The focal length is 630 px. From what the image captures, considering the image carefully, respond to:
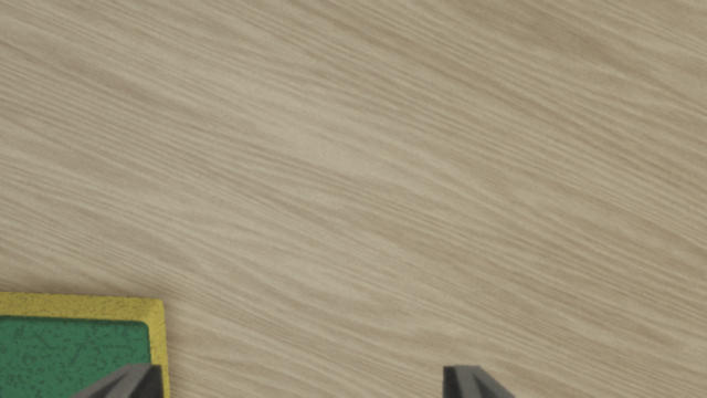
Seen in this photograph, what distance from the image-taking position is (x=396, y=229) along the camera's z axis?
11.09 inches

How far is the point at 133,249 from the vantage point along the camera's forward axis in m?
0.288

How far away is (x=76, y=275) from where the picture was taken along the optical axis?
29.4 cm

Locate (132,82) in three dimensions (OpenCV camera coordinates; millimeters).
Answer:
(-92, -49, 263)

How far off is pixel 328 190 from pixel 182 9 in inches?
3.75

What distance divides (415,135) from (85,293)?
6.72 inches

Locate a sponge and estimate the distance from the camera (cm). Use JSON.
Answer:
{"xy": [75, 341], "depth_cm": 27.3}

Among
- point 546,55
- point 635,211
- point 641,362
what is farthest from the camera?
point 641,362

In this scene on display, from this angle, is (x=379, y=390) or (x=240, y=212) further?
(x=379, y=390)

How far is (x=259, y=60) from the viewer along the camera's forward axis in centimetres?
25.9

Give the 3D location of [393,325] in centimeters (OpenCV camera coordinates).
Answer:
(1.9, 6.0, 29.8)

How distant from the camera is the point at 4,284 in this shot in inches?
11.66

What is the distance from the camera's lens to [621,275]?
0.286 m

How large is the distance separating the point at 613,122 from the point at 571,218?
45 mm

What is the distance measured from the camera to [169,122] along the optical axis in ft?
0.880

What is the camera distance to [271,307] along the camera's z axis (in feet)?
0.973

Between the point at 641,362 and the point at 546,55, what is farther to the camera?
the point at 641,362

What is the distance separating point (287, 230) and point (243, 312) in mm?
47
